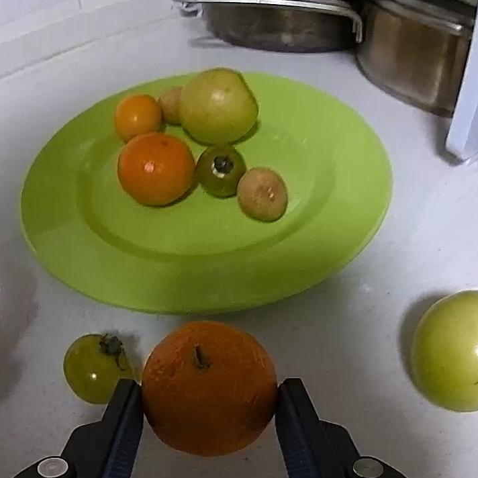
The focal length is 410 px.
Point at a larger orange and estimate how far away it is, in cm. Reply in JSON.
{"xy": [209, 397], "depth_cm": 10.1}
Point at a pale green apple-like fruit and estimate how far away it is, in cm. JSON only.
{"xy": [466, 349], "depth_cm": 12.7}
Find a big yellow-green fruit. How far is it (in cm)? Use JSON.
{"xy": [217, 104], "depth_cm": 23.0}
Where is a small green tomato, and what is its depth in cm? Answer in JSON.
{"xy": [95, 366], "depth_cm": 15.2}
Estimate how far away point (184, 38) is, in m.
0.405
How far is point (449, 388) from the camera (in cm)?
13.2
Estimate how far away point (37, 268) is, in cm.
21.5
